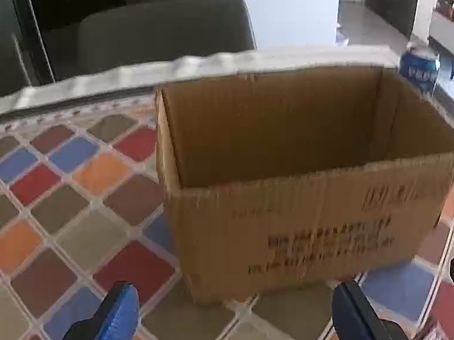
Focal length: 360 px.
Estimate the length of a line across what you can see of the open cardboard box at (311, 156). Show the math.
Physical span ≈ 20.1 cm
Opposite edges: (302, 69), (325, 282)
Apparent span = √((325 - 302)² + (282 - 69)²) = 214 px
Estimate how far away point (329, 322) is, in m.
0.30
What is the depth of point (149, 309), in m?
0.32
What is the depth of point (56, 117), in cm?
56.8
